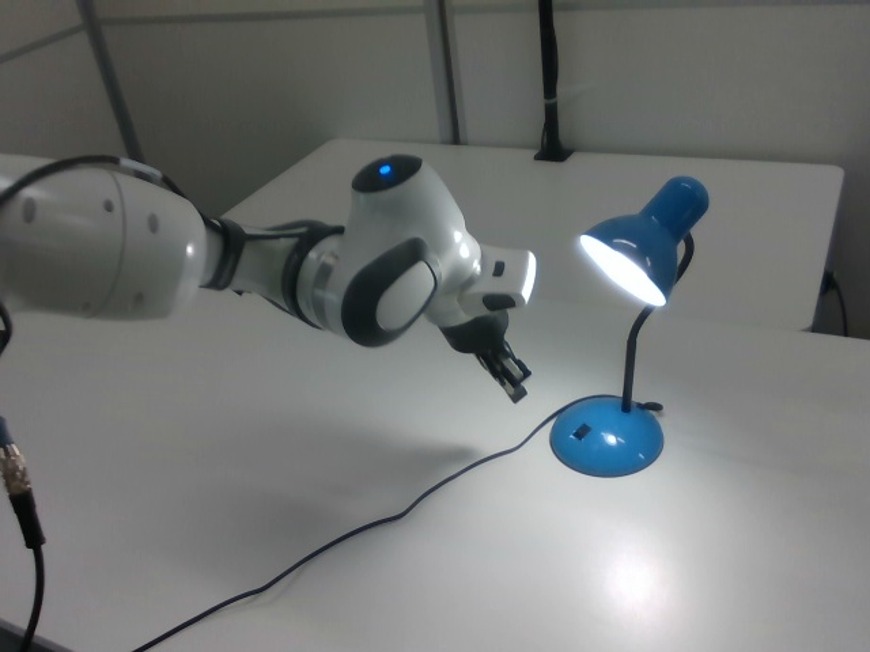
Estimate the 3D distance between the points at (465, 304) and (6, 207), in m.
0.434
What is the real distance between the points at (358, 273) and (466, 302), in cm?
13.8
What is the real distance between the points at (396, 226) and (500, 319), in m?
0.189
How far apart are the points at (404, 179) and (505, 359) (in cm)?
25.3
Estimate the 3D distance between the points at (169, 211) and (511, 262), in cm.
36.1
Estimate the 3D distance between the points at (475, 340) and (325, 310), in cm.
18.9
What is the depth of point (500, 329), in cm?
88.3
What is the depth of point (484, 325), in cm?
86.6
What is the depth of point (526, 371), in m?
0.896
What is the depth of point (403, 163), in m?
0.760
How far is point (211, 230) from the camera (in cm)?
73.2
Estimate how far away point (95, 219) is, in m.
0.554
